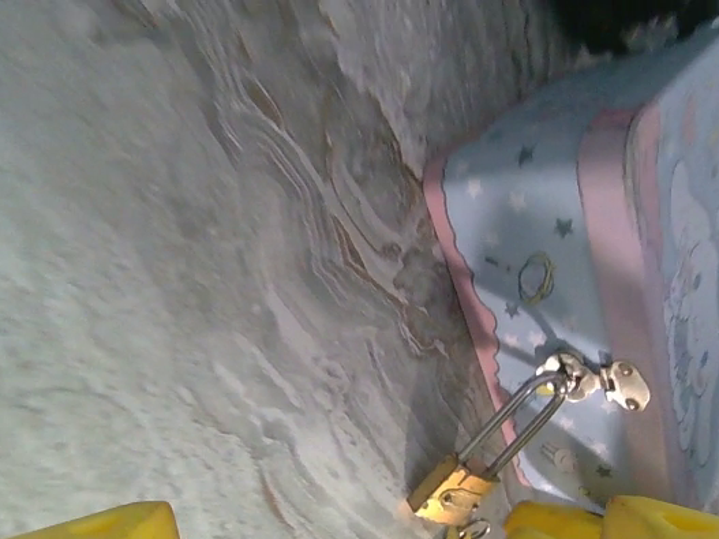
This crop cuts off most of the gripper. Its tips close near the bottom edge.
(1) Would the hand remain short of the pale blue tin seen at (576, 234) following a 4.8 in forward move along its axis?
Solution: no
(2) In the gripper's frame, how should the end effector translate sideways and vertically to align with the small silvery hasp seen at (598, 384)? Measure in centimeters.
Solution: 7.5 cm right and 2.7 cm down
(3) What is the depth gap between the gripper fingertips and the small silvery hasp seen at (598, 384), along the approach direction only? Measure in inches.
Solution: 3.7 in
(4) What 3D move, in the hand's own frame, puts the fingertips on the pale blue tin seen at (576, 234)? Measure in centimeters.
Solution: 5.8 cm right, 2.7 cm up and 9.1 cm forward
